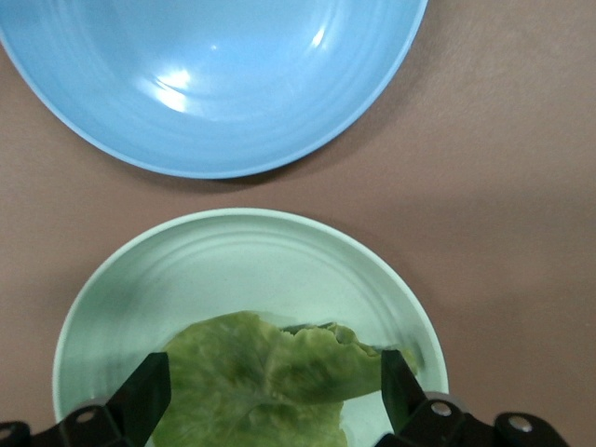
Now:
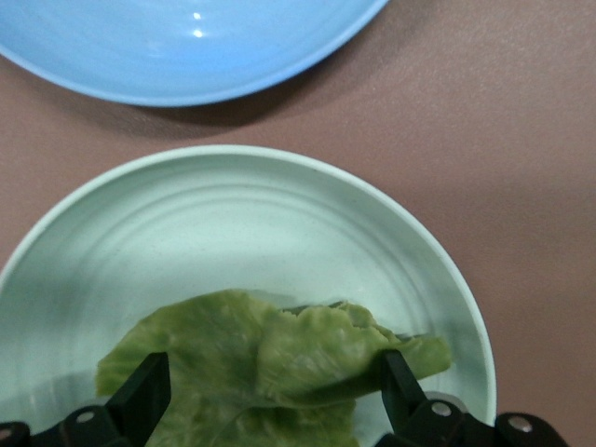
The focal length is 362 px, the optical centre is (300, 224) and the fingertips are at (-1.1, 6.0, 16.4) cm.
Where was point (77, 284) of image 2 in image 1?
[128, 303]
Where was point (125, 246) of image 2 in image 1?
[164, 276]
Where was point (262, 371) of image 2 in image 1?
[269, 377]
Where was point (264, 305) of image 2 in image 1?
[269, 326]
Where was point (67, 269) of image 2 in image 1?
[121, 293]
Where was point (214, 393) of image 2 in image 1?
[231, 392]
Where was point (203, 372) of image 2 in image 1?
[223, 376]
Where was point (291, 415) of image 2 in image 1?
[291, 411]
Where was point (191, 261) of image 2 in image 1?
[216, 288]
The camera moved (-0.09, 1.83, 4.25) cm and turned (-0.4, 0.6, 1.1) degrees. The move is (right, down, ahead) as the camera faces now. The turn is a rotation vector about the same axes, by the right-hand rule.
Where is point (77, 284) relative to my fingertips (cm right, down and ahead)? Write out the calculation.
Same point in image 1: (128, 303)
Lens distortion: small
Corrected for the turn = (128, 303) rotated by (0.4, -0.6, -1.1) degrees = (125, 304)
Disparity in x = 125 - 77 = 48 px
Pixels from centre = 125 - 300 = -175 px
Depth = (focal length * move right - pixels from centre * move ahead) / disparity = (362 * (-0.09) - (-175) * 4.25) / 48 = (-32.58 - (-743.75)) / 48 = 711.17 / 48 = 14.8 cm
Right of the camera = (x - centre x) * depth / focal length = (77 - 300) * 14.8 / 362 = -9.1 cm
Down from the camera = (y - centre y) * depth / focal length = (284 - 224) * 14.8 / 362 = 2.5 cm
Offset = (right, down, depth) - fingertips = (-9.1, 2.5, 14.8) - (-1.1, 6.0, 16.4) = (-8.0, -3.5, -1.6) cm
Would closing now pinch that exact spot? no
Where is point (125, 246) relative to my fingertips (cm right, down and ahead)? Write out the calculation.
Same point in image 1: (164, 276)
Lens distortion: small
Corrected for the turn = (164, 276) rotated by (0.4, -0.6, -1.1) degrees = (161, 276)
Disparity in x = 161 - 125 = 36 px
Pixels from centre = 161 - 300 = -139 px
Depth = (focal length * move right - pixels from centre * move ahead) / disparity = (362 * (-0.09) - (-139) * 4.25) / 36 = (-32.58 - (-590.75)) / 36 = 558.17 / 36 = 15.5 cm
Right of the camera = (x - centre x) * depth / focal length = (125 - 300) * 15.5 / 362 = -7.5 cm
Down from the camera = (y - centre y) * depth / focal length = (246 - 224) * 15.5 / 362 = 0.9 cm
Offset = (right, down, depth) - fingertips = (-7.5, 0.9, 15.5) - (-1.1, 6.0, 16.4) = (-6.4, -5.1, -0.9) cm
Would closing now pinch that exact spot? no
